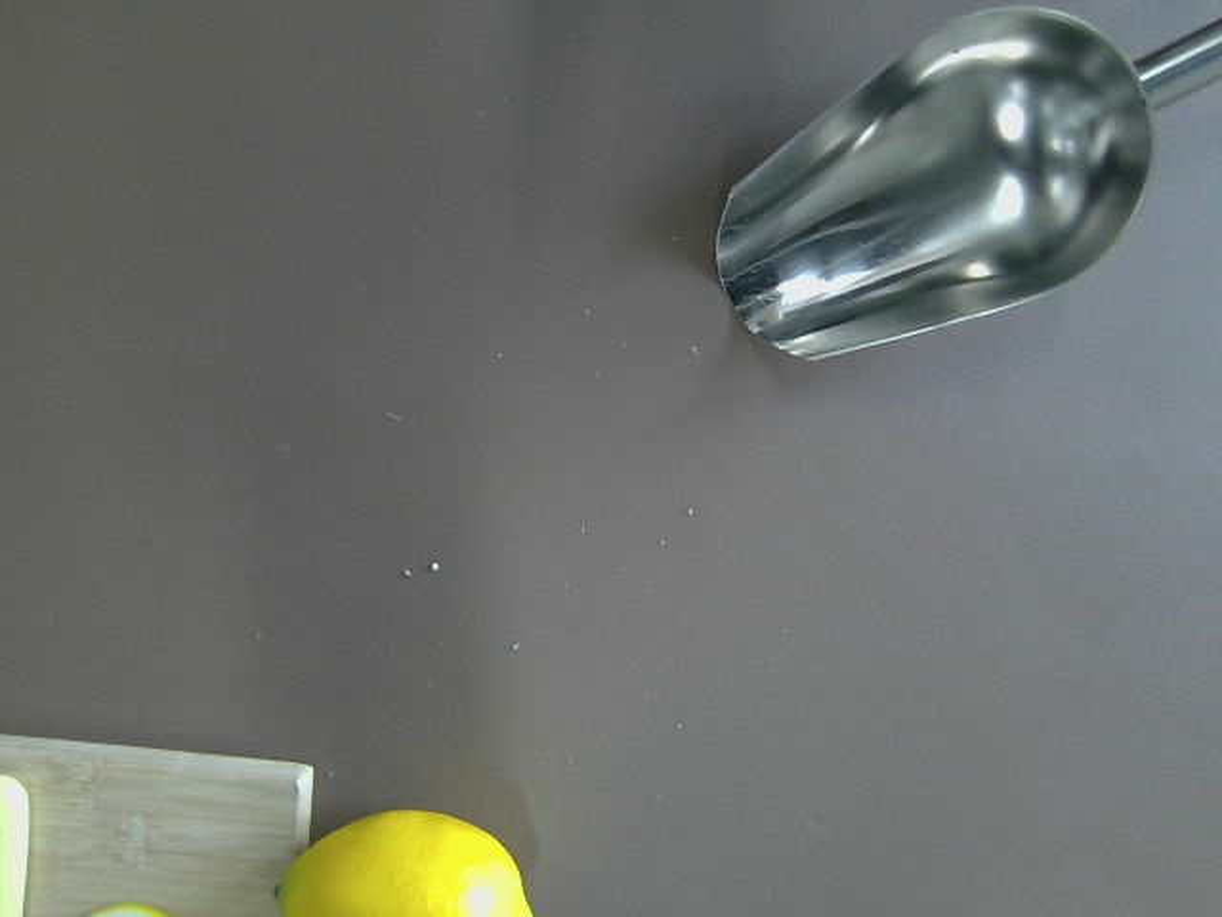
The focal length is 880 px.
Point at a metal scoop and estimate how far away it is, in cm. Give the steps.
Position in the image: (936, 182)
Edge pixels: (901, 58), (1061, 284)
Apparent span = √((1061 - 901)² + (284 - 58)²) = 277 px
Real span ≈ 9.8 cm
Distance = focal length × real span / apparent span = 880 × 9.8 / 277 = 31.1 cm
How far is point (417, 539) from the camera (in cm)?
34.9
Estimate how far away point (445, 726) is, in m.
0.356
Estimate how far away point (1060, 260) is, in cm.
31.4
